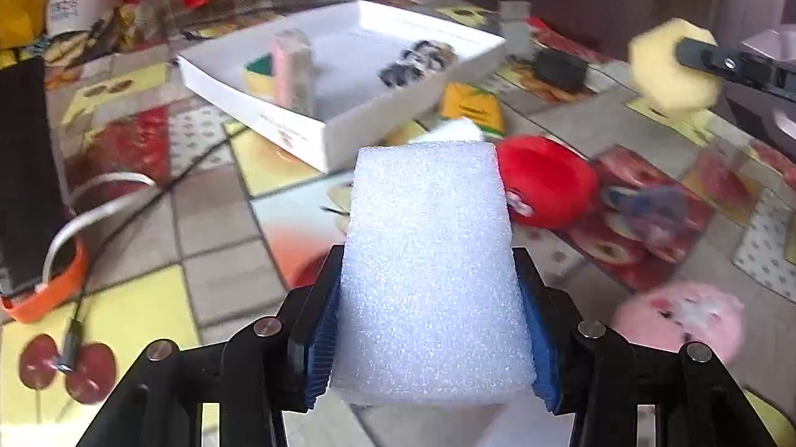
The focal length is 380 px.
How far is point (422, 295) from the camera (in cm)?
9.9
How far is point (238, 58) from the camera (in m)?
0.409
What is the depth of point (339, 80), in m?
0.390
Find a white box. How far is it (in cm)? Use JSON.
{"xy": [345, 85], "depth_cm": 38.2}
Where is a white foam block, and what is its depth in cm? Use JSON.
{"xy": [428, 268], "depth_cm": 10.4}
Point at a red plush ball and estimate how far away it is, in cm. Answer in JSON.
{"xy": [548, 183], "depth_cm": 21.2}
